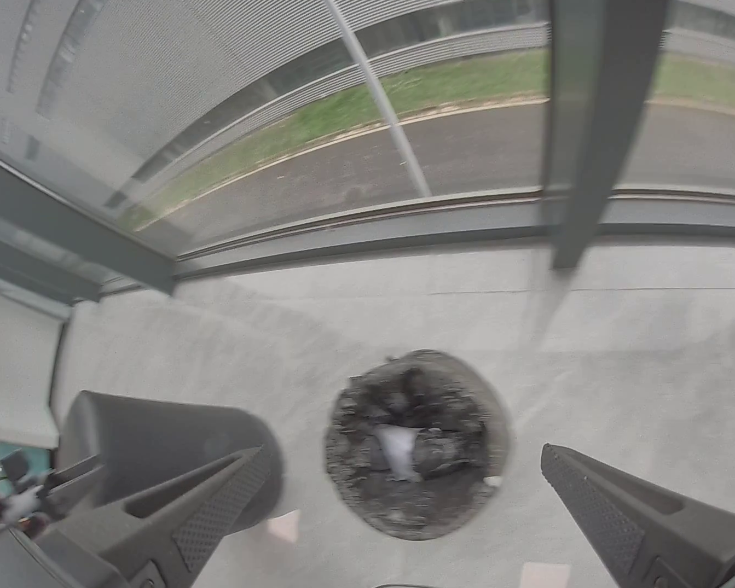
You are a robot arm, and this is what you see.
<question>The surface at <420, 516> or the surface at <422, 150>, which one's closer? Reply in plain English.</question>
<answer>That's the surface at <420, 516>.</answer>
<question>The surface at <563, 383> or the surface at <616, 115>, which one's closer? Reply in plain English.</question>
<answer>That's the surface at <616, 115>.</answer>
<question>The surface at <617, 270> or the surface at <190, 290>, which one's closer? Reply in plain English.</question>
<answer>That's the surface at <617, 270>.</answer>
